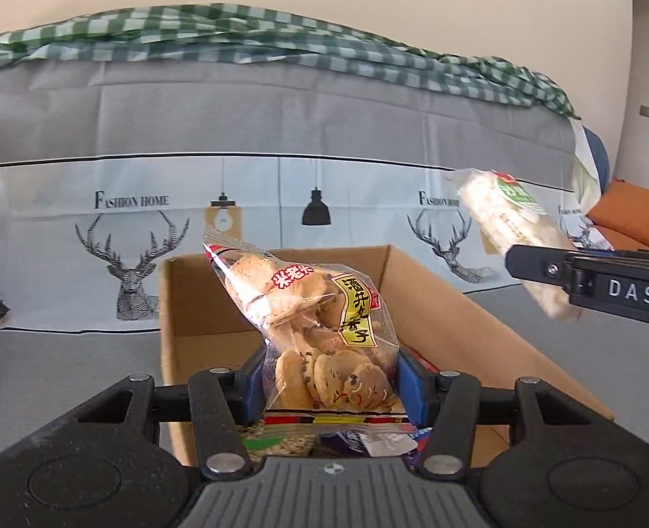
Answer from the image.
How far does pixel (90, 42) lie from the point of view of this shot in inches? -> About 16.8 inches from the camera.
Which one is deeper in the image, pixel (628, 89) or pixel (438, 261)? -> Probably pixel (628, 89).
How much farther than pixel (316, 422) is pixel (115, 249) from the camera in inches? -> Roughly 16.1 inches.
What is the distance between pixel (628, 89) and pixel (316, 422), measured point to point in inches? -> Estimated: 94.8 inches.
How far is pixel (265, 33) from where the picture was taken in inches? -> 22.0 inches from the camera.
